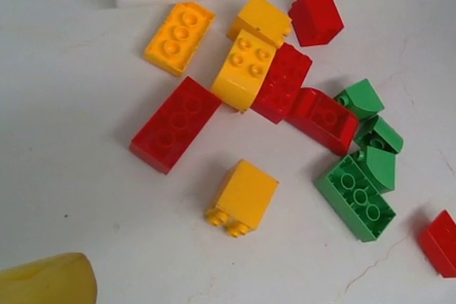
(1) Relative to the yellow lego at 241,198, is the red lego at 447,243 on the left or the right in the image?
Solution: right
(2) Suppose the gripper extends 3 inches forward. Do the fingertips end up short of the point level with the red lego at 447,243? (Y/N)
Solution: Y
